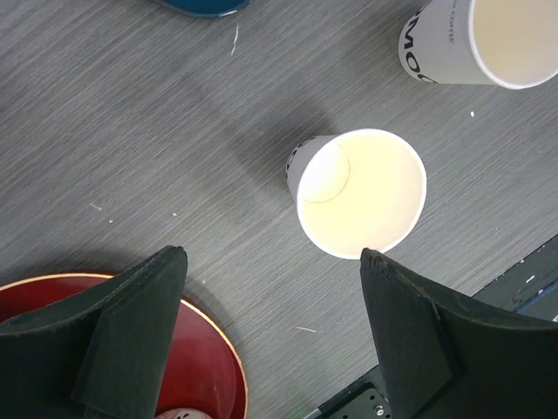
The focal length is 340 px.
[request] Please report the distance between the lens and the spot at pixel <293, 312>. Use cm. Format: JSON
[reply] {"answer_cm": 36.4}
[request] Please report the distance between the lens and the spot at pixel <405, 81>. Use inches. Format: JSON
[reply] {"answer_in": 12.5}
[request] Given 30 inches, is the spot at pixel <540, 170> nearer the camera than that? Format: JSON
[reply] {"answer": true}
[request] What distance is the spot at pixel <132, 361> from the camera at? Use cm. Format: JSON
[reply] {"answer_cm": 9.4}
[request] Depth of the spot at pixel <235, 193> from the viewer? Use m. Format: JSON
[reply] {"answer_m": 0.318}
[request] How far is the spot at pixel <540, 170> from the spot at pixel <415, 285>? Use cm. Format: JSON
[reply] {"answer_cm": 37.5}
